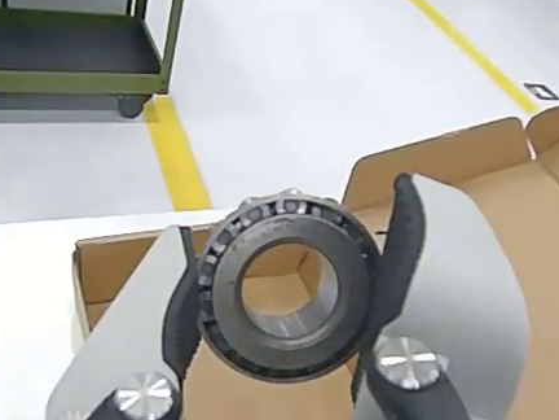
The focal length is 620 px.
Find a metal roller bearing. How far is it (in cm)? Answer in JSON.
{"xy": [307, 342], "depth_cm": 12.7}
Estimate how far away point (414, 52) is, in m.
2.279
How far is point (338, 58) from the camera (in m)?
2.112
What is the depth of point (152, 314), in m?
0.106
